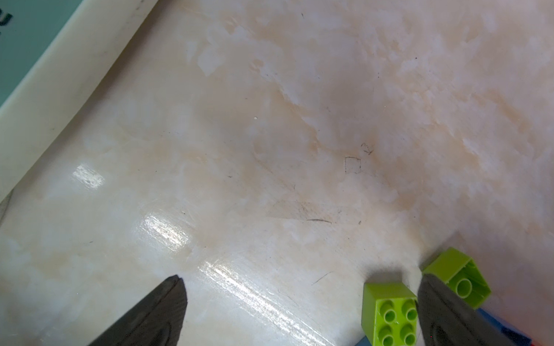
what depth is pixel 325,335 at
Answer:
0.185m
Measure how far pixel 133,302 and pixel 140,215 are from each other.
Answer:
0.052m
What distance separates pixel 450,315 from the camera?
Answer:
0.077m
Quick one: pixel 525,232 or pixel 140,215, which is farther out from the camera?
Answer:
pixel 525,232
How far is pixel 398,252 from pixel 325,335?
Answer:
0.078m
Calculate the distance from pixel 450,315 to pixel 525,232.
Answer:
0.195m
